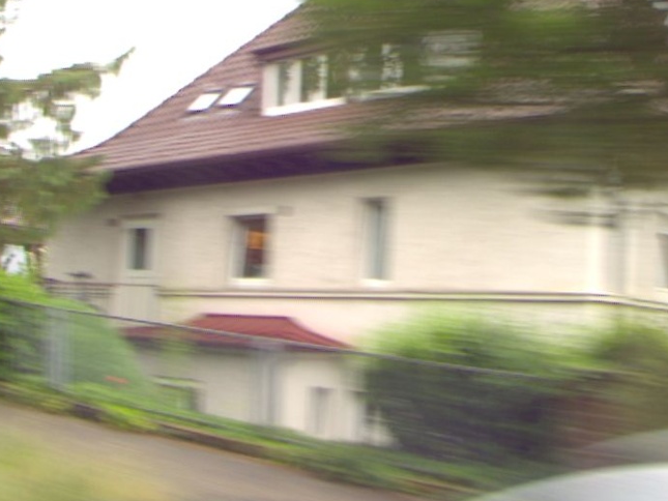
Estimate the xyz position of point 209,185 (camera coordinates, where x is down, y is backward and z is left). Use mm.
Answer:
(-1098, -18448, 2237)

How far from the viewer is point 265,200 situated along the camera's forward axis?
17408 millimetres

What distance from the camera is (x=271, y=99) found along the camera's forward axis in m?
19.2

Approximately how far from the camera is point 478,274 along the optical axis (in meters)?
14.3

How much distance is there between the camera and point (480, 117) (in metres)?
5.37

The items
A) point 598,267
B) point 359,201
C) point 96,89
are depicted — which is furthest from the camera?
point 96,89

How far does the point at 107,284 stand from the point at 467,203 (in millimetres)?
8859

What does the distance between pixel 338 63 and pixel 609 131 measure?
1.66m

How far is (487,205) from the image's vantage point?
562 inches

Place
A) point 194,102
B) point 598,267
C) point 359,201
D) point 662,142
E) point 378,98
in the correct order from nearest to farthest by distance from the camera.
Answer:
point 662,142
point 378,98
point 598,267
point 359,201
point 194,102

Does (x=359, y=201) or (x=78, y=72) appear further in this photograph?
(x=78, y=72)

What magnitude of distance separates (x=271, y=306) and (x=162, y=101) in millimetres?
7475

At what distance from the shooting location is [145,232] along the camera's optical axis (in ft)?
67.9

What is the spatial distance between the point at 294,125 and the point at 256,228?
297cm

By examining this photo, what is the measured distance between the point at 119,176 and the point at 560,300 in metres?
9.23

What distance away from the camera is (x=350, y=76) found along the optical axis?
5577 mm

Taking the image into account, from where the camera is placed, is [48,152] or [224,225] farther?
[224,225]

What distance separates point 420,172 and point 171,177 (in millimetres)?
5545

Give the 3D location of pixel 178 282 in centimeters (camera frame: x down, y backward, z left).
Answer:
(58, -1887, 287)

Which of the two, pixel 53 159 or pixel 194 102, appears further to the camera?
pixel 194 102

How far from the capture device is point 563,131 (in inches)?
205

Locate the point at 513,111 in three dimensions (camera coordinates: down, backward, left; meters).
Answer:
(-0.73, -5.73, -0.99)

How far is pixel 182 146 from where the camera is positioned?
762 inches
